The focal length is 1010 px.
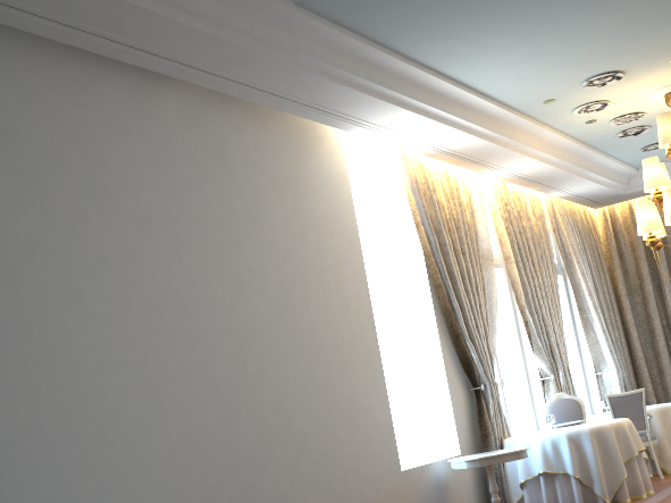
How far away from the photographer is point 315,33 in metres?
7.80

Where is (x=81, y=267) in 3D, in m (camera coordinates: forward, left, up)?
(6.63, 1.67, -0.11)

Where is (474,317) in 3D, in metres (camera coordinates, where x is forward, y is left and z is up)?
(11.43, -1.57, -0.75)

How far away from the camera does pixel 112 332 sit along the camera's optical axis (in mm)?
6730

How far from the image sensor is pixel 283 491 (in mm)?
7913

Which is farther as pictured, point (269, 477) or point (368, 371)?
point (368, 371)

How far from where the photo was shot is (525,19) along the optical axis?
844 centimetres

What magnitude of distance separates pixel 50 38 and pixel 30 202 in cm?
109

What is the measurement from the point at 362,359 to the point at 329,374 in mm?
639

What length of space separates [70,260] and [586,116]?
7.17 m

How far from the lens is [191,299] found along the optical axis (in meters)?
7.52

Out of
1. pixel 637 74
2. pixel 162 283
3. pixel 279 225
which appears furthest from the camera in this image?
pixel 637 74

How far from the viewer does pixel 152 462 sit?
675 centimetres

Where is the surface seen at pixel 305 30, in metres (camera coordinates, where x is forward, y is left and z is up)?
(7.70, 0.22, 1.68)

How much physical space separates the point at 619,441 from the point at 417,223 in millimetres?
3177

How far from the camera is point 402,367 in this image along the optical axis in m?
11.2

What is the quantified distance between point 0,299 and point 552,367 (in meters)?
8.88

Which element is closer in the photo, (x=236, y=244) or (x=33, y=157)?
(x=33, y=157)

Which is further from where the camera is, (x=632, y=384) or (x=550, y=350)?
(x=632, y=384)

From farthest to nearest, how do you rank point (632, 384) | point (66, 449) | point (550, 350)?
1. point (632, 384)
2. point (550, 350)
3. point (66, 449)

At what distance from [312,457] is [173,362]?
180 centimetres

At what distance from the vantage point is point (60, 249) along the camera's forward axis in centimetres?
651

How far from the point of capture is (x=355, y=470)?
29.2ft
